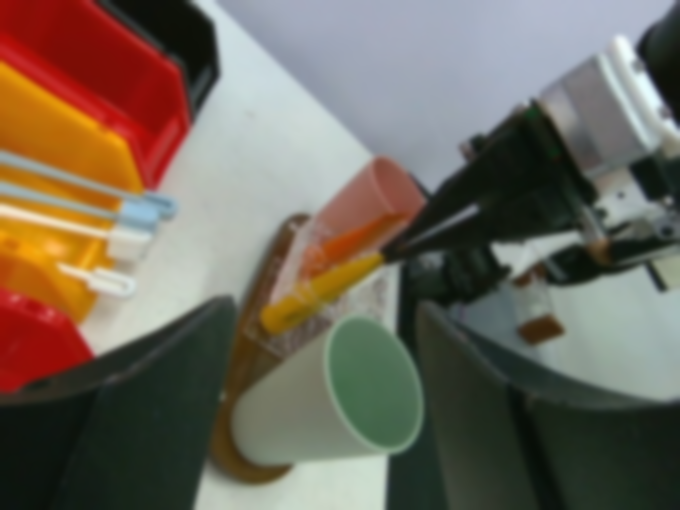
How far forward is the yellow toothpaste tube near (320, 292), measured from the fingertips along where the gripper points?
about 10.8 cm
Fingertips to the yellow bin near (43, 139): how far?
about 27.3 cm
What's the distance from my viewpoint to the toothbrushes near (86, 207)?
about 29.6 cm
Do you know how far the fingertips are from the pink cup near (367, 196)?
about 25.8 cm
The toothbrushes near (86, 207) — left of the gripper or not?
yes
